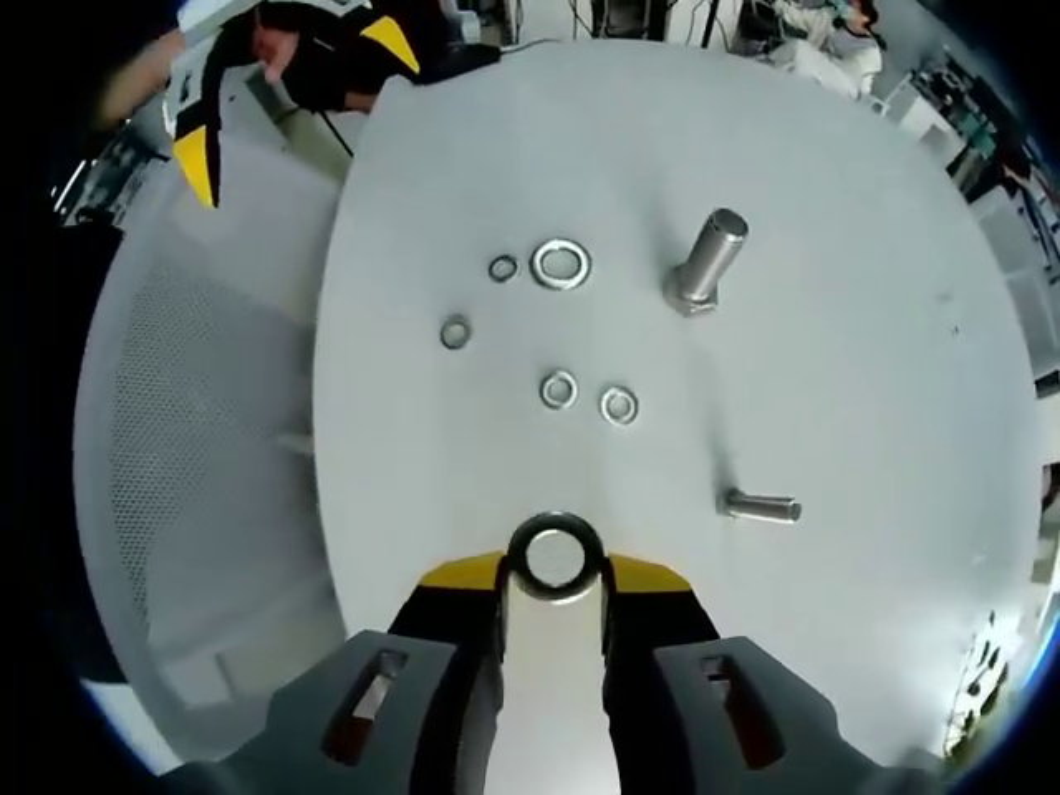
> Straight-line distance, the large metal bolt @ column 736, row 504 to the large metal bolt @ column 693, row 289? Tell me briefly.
10.7 cm
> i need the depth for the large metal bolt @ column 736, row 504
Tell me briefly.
About 14.4 cm from the camera.
